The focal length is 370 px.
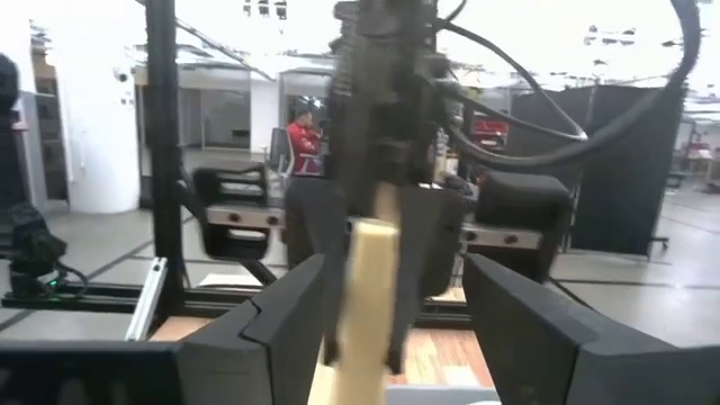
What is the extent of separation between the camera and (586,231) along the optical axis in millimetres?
3752

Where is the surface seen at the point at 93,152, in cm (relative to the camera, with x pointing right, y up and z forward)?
(-296.8, 57.8, 399.6)

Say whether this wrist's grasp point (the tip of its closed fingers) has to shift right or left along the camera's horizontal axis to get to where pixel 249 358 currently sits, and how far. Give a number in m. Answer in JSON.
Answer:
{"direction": "left", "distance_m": 0.026}

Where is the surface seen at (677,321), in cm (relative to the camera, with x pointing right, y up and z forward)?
(221.0, -81.6, 252.3)

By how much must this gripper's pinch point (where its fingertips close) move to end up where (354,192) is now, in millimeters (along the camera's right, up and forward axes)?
(-14, 24, 70)

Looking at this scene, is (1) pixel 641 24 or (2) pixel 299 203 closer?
(2) pixel 299 203

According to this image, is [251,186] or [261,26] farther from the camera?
[261,26]

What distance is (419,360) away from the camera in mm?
568

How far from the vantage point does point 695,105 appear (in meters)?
4.089

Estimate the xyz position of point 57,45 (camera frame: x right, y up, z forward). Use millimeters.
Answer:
(-3024, 1582, 3588)

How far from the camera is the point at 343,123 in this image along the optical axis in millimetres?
185

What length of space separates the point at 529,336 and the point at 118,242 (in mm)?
4233

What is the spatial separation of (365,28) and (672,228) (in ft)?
20.186

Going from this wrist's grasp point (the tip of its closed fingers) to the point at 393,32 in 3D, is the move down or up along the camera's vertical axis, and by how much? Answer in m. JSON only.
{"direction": "up", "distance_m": 0.103}

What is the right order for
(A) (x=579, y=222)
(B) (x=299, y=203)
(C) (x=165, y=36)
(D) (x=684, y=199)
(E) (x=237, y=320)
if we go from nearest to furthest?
(E) (x=237, y=320) < (B) (x=299, y=203) < (C) (x=165, y=36) < (A) (x=579, y=222) < (D) (x=684, y=199)

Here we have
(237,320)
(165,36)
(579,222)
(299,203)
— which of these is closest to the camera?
(237,320)

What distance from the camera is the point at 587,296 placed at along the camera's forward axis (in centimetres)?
283.3

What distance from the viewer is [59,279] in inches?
26.73

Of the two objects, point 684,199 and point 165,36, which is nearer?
point 165,36

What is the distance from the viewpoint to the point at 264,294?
75 millimetres

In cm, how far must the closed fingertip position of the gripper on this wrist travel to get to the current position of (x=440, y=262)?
6.2

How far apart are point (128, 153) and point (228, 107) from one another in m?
1.266

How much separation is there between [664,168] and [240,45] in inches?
184.46

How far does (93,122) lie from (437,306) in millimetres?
4563

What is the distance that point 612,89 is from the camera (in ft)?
11.698

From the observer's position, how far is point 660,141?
3.477m
